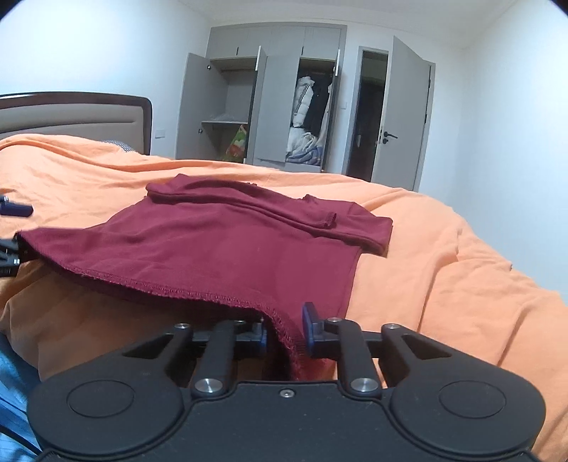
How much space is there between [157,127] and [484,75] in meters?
3.315

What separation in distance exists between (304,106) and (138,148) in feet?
6.156

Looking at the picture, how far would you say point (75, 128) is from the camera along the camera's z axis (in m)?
1.293

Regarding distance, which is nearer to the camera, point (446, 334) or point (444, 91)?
point (446, 334)

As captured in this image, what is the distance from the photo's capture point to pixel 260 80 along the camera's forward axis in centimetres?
251.2

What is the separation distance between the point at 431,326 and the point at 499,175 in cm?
200.1

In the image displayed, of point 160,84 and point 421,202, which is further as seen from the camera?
point 160,84

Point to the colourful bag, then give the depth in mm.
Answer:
(238, 144), 3065 mm

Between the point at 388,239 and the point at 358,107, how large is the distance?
294.1 cm

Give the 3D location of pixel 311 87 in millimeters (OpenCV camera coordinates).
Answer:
(287, -1863, 2748)

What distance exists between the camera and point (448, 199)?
2.492 meters

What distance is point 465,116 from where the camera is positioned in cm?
207.0

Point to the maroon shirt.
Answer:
(220, 241)

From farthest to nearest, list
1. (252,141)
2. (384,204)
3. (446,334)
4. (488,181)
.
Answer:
1. (252,141)
2. (488,181)
3. (384,204)
4. (446,334)

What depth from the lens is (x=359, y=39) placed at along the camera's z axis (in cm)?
226.6

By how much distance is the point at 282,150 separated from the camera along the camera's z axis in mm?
2922

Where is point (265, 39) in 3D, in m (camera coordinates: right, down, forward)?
(-0.257, -2.452, 2.482)

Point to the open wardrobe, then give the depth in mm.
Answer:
[273, 106], 2763 mm

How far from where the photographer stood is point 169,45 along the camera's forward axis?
2054 millimetres

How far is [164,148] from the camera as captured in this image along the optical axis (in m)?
2.620
